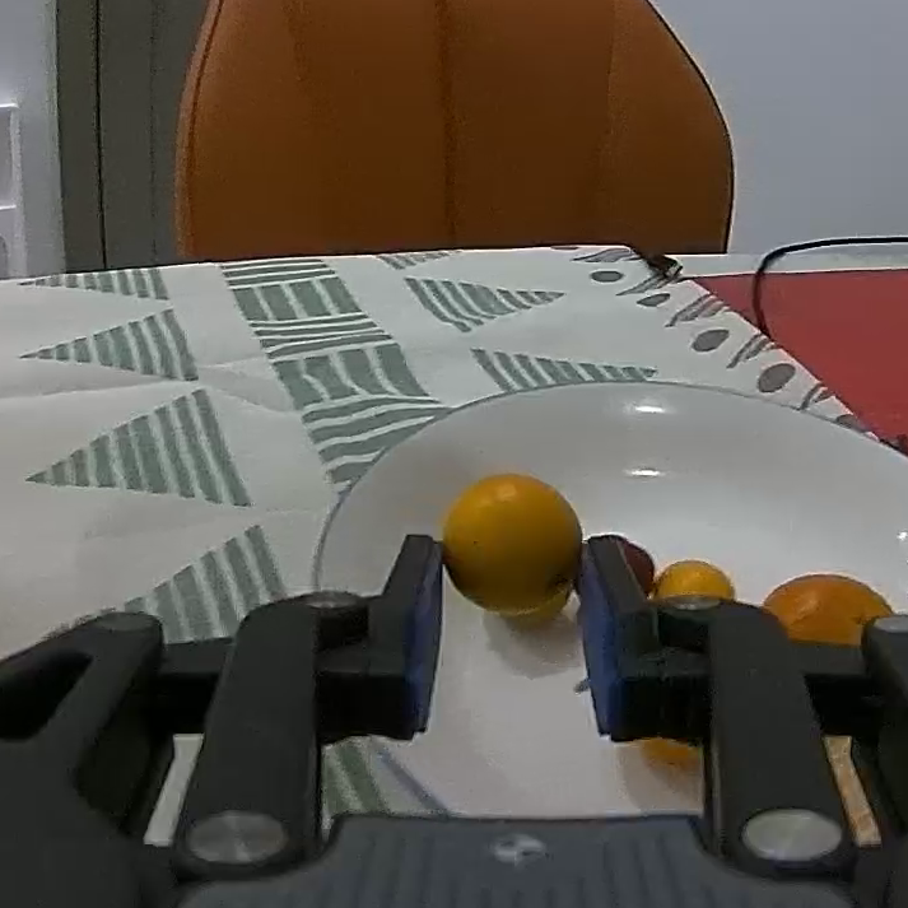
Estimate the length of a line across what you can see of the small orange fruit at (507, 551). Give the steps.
Real span ≈ 2.3 cm
Edge pixels: (493, 611), (526, 476)
Span in the image = √((526 - 493)² + (611 - 476)²) = 139 px
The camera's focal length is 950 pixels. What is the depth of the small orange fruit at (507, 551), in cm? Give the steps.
Depth = focal length × real span / span in the image = 950 × 2.3 / 139 = 15.7 cm
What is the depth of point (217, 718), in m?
0.075
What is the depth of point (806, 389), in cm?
37.7
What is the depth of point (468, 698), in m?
0.231
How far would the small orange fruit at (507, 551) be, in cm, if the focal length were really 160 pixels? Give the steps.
Depth = focal length × real span / span in the image = 160 × 2.3 / 139 = 2.6 cm
